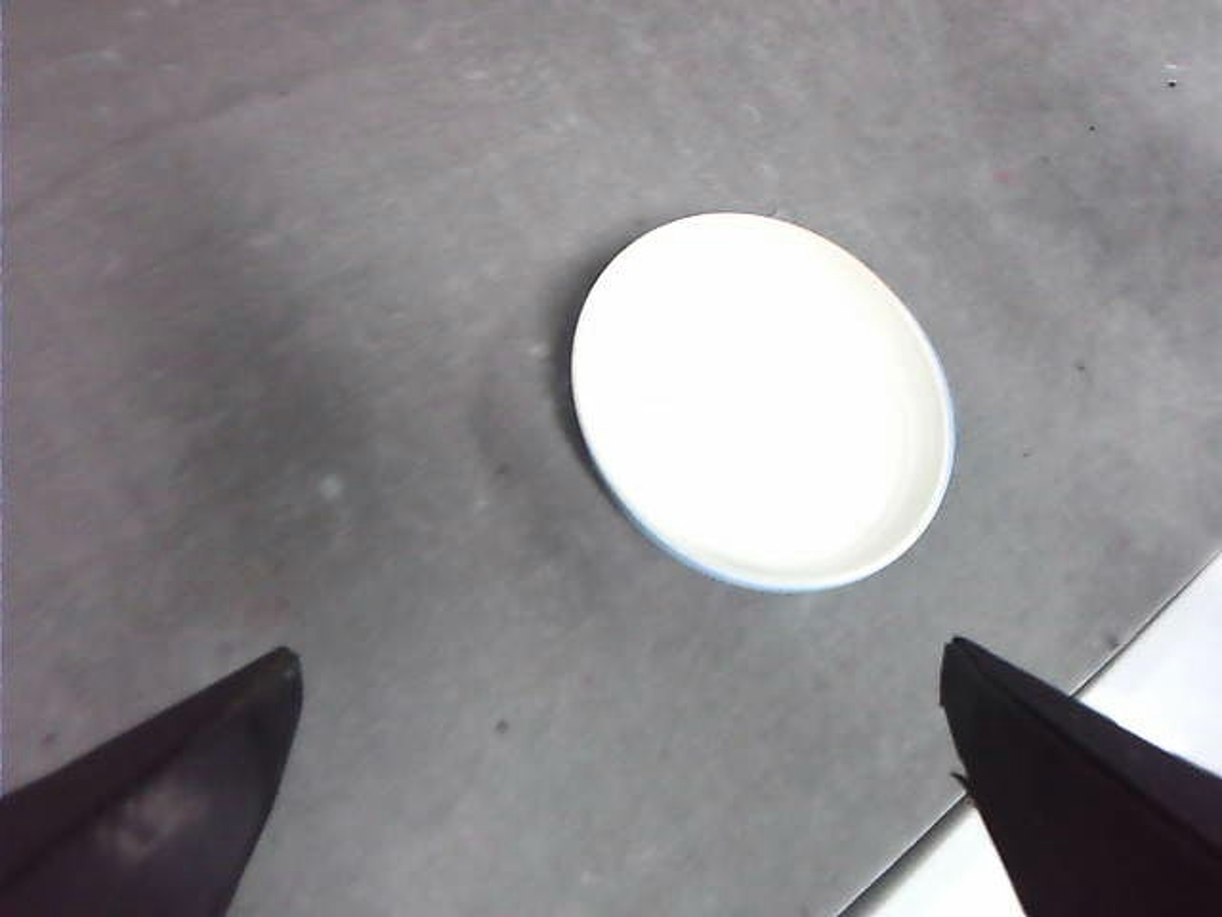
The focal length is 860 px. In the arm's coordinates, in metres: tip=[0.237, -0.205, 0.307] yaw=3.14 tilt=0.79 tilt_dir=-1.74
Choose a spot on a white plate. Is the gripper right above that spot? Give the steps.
White plate: at (760, 396)
Spot straight below the gripper: (524, 792)
Offset right in the image ≈ 0.116 m
Offset up in the image ≈ 0.194 m
Image right, in the arm's axes = (cos(yaw), sin(yaw)) = (cos(3.14), sin(3.14)) = (-1.000, 0.002)
Image up, in the arm's axes = (-sin(yaw), cos(yaw)) = (-0.002, -1.000)
Move = offset right × image right + offset up × image up = 0.116 × (-1.000, 0.002) + 0.194 × (-0.002, -1.000) = (-0.116, -0.194) m
New position = tip + move = (0.237, -0.205) + (-0.116, -0.194) = (0.121, -0.399) m
Length of the move = √((-0.116)² + (-0.194)²) = 0.226 m
Lined up (within 0.02 m)? 0.226 ≥ 0.02, so no
